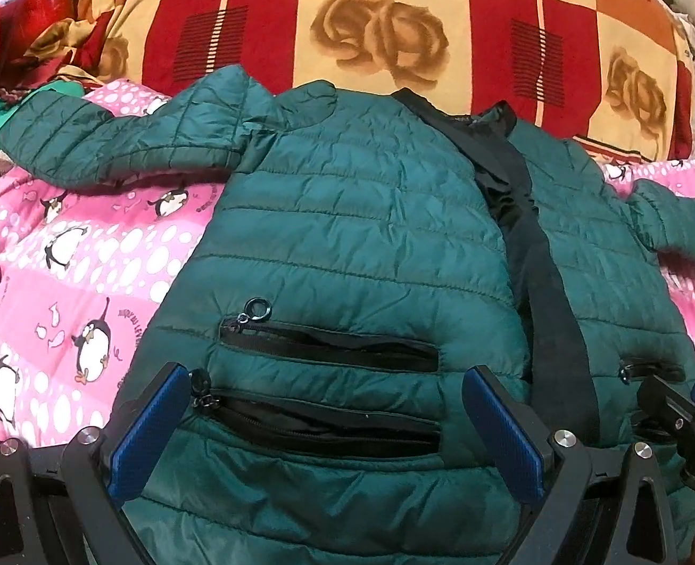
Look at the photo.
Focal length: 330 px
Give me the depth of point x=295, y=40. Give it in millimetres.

384 millimetres

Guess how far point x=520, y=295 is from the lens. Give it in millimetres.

190 millimetres

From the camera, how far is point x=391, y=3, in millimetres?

351 millimetres

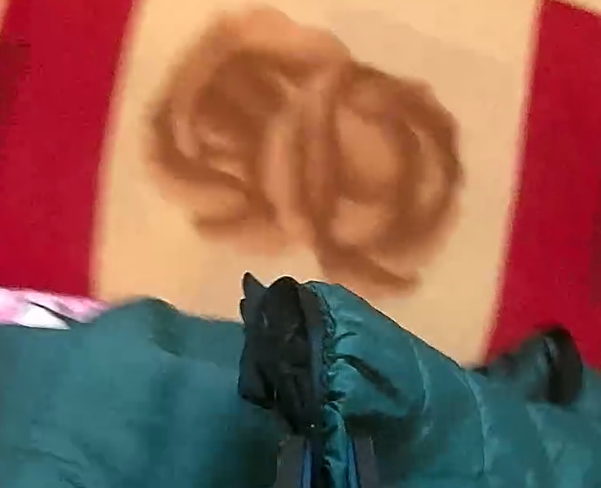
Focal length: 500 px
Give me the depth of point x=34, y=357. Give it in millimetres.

194 millimetres

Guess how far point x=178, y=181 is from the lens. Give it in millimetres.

305 millimetres

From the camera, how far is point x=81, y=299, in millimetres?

305 millimetres

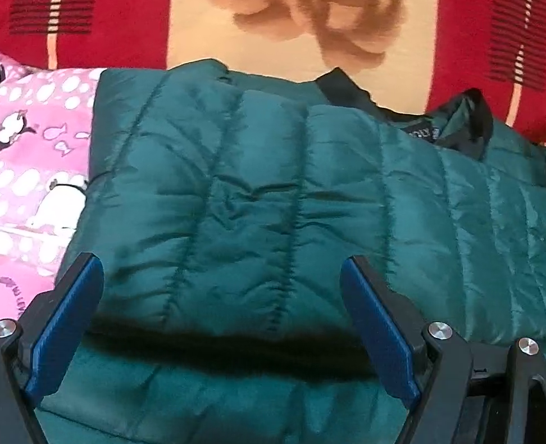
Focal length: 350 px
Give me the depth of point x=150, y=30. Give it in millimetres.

278 millimetres

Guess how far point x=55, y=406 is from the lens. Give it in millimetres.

116 millimetres

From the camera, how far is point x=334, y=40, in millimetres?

285 millimetres

